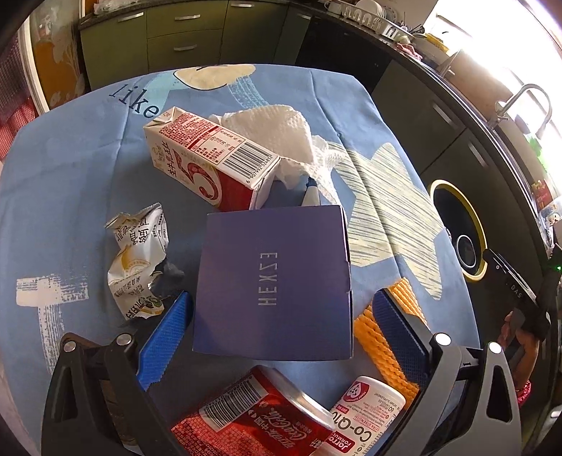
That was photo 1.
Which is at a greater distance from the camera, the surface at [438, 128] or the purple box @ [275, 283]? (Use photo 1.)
the surface at [438, 128]
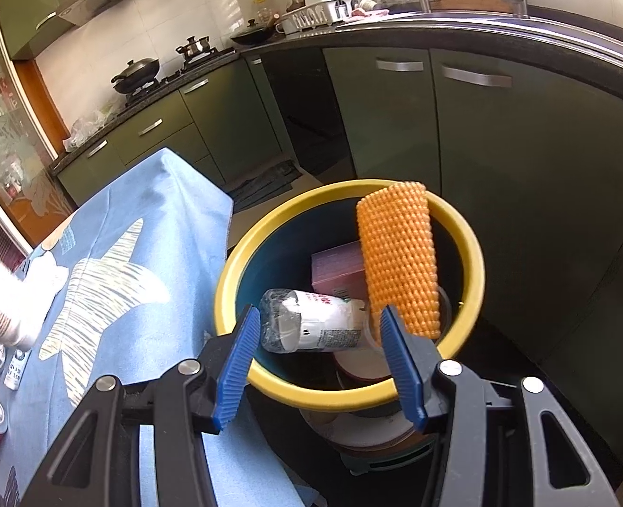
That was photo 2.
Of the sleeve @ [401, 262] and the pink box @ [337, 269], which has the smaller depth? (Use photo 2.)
the sleeve
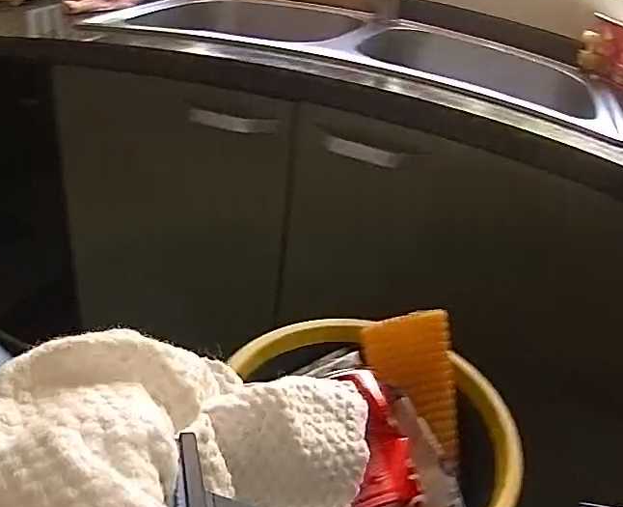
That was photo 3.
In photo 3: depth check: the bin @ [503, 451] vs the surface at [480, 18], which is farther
the surface at [480, 18]
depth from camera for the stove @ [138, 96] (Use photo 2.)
1315 mm
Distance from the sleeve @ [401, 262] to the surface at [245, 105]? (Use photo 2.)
1524 mm
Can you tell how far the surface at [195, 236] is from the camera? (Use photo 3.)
856 mm
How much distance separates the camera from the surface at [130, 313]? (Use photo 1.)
114 mm
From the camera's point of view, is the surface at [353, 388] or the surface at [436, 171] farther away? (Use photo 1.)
the surface at [436, 171]
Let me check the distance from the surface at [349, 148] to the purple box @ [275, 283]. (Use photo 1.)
220 mm
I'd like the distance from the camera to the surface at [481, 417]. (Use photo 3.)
439 mm
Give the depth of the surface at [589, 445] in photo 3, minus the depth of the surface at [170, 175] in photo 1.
555 mm
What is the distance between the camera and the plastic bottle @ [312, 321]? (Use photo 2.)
245 mm
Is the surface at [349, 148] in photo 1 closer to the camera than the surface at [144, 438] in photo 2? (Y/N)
N
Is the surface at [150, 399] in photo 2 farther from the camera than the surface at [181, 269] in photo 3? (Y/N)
N
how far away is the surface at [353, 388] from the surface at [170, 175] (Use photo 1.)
230 mm
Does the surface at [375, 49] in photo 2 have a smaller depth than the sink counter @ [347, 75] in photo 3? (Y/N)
Y
